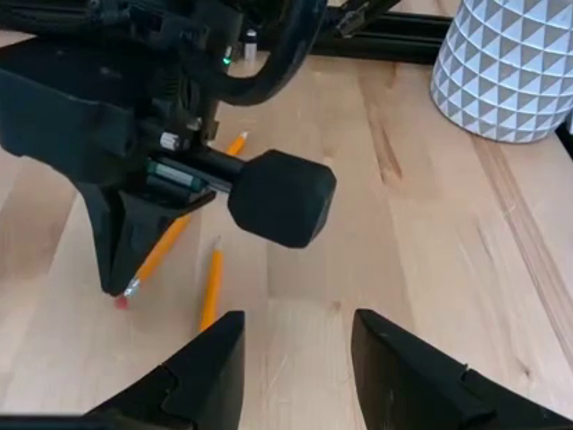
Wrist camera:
Would a gripper starting at the right edge of the image have less or more risk of hitting the white triangle-patterned pot near (528, 49) than one at the left edge?

more

Would the white triangle-patterned pot near (528, 49) sit on the right once the photo is rotated through 180 degrees?

no

